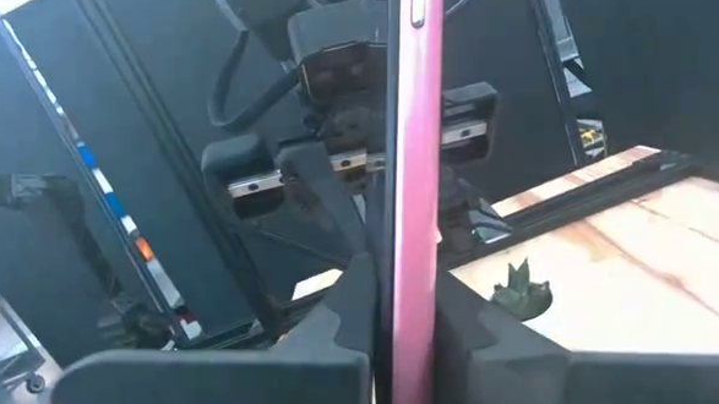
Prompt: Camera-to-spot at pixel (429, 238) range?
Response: about 0.071 m

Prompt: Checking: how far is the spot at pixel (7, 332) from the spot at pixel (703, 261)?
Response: about 4.405 m

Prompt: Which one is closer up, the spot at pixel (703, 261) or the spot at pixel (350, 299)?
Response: the spot at pixel (350, 299)

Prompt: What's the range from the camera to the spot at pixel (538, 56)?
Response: about 1.397 m

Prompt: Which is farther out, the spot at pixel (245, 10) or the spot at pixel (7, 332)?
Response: the spot at pixel (7, 332)

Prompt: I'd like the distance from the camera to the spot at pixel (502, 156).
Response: about 1.492 m

